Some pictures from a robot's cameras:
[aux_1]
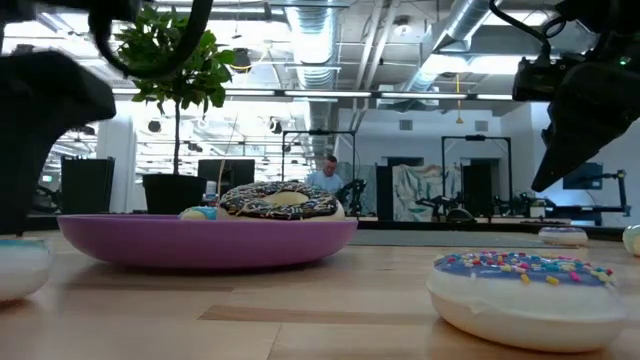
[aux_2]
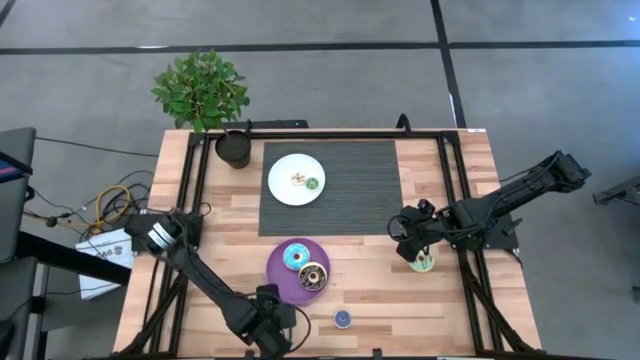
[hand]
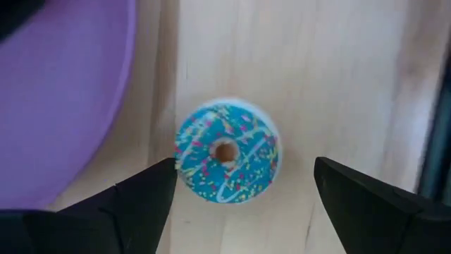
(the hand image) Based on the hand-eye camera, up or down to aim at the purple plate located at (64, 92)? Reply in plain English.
Go up to aim at the purple plate located at (64, 92).
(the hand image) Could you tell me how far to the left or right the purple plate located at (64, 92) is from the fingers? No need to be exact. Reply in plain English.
About 0.09m to the left, I think.
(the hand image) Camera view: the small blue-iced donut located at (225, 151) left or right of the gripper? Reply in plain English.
Left!
